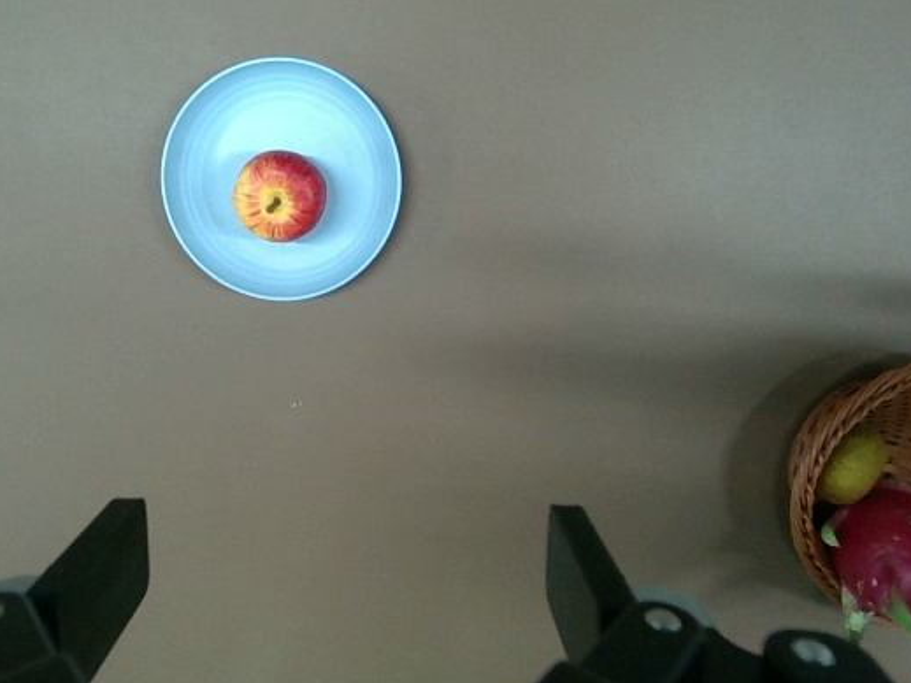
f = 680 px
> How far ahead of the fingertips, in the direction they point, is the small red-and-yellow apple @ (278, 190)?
367 mm
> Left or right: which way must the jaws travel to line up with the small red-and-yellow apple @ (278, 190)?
left
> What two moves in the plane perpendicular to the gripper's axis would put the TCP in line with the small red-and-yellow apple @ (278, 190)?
77 mm to the left, 104 mm up
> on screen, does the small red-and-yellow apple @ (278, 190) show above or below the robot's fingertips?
above
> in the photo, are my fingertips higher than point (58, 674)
yes
